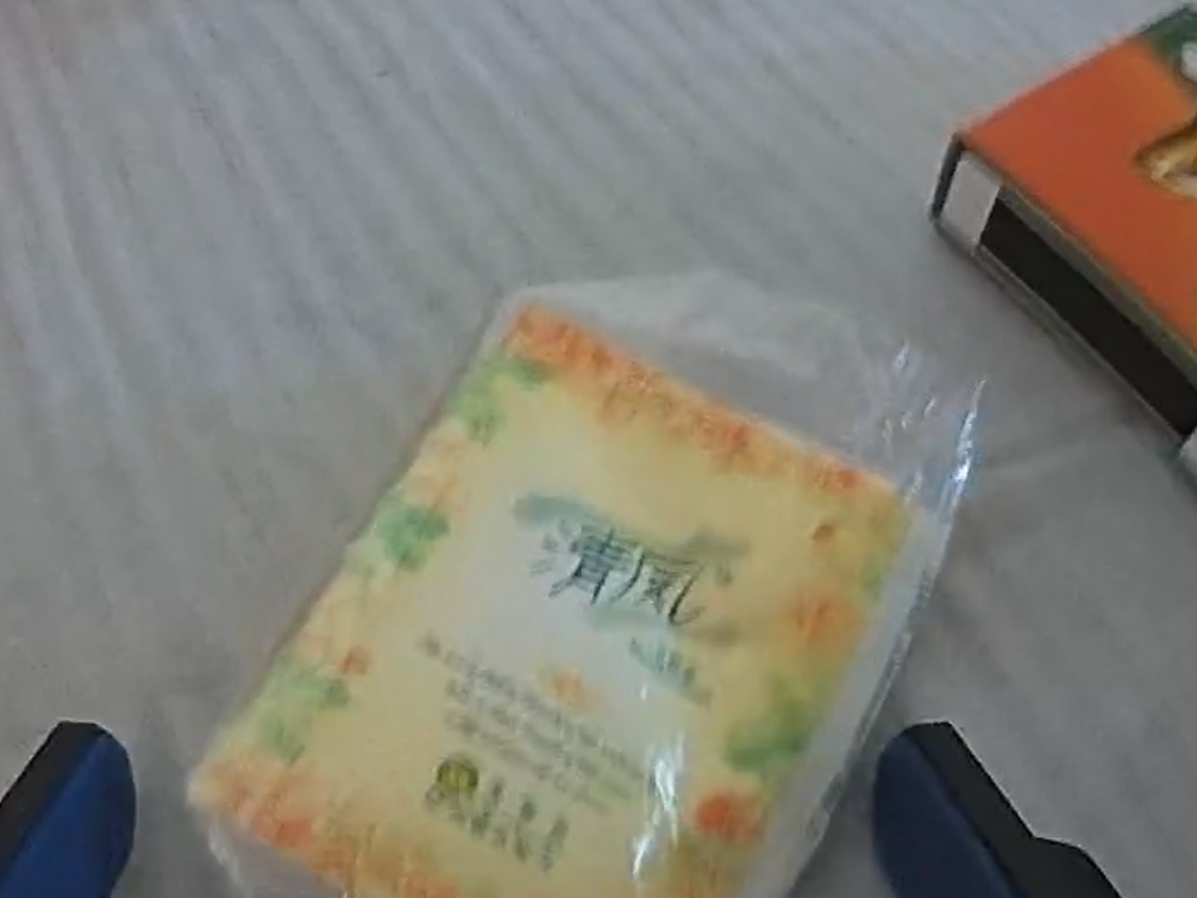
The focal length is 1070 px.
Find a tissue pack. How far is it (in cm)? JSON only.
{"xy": [578, 695], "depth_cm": 11.0}
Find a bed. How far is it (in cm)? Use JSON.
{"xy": [183, 233], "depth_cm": 15.9}
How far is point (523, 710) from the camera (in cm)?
10.9
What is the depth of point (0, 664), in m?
0.123
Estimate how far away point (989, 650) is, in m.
0.120
